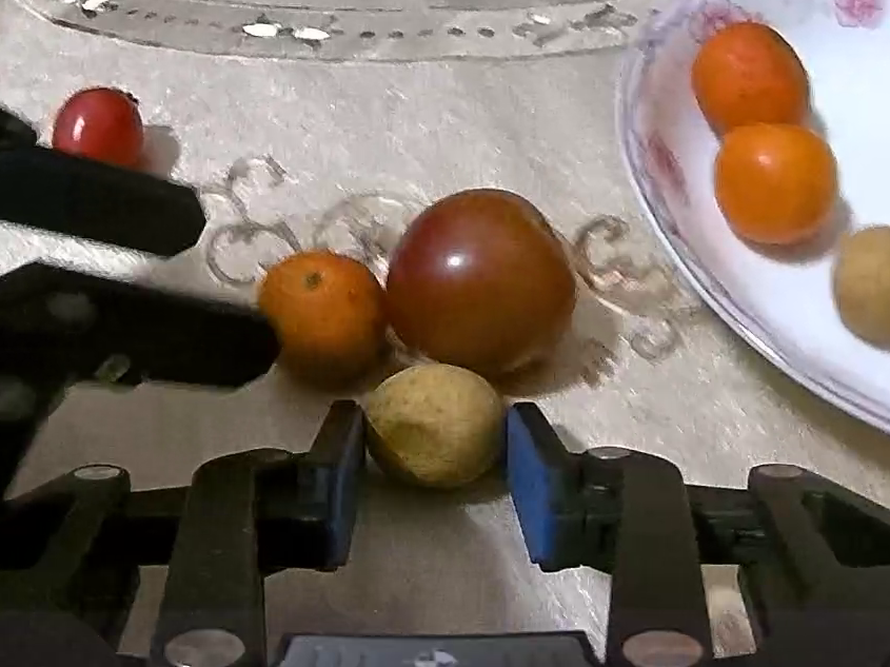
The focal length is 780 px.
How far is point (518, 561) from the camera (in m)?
0.15
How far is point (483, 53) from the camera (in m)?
0.26
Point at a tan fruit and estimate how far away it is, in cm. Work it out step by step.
Pixel: (432, 425)
Endpoints: (428, 488), (436, 362)
Apparent size = √((436 − 428)² + (488 − 362)²) = 126 px
Physical size ≈ 2.3 cm
Depth = focal length × physical size / apparent size = 780 × 2.3 / 126 = 14.2 cm
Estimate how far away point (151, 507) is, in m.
0.09
